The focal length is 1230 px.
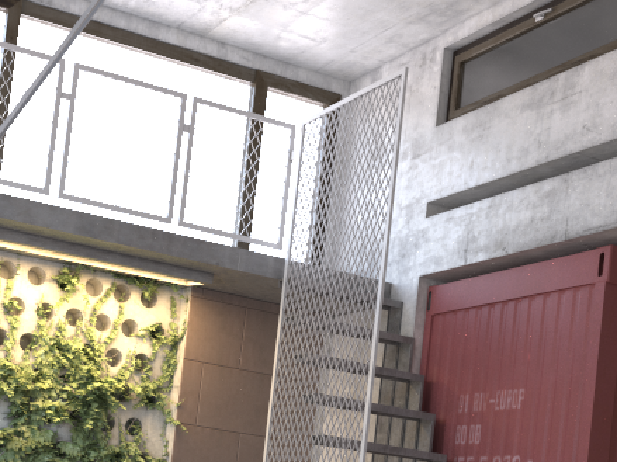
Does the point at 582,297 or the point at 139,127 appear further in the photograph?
the point at 139,127

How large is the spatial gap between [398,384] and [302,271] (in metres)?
1.10

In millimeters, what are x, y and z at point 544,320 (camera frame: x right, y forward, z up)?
(1528, 8126, -588)

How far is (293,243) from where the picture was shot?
29.7ft

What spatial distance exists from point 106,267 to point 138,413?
3.88 feet

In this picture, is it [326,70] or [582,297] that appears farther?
[326,70]

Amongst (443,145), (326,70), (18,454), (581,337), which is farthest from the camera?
(326,70)

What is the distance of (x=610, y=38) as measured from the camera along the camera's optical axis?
822cm

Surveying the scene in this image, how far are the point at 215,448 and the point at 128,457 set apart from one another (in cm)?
70

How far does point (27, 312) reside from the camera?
9.18m

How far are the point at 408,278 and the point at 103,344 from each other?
237cm

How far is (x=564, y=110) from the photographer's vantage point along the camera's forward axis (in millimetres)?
8287

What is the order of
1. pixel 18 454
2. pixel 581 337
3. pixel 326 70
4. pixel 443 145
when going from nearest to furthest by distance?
pixel 581 337 < pixel 18 454 < pixel 443 145 < pixel 326 70

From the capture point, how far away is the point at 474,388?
859 cm

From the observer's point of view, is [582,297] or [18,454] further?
[18,454]

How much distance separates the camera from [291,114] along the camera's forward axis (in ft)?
34.9

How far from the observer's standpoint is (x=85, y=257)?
8741 millimetres

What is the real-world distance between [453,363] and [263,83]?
303 centimetres

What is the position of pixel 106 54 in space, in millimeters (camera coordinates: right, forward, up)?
(-1571, 9896, 1340)

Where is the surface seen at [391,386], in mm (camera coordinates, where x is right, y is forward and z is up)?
(629, 9297, -1167)

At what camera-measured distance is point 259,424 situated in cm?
976

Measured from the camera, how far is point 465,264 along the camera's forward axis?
883 cm

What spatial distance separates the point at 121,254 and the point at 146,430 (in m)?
1.50
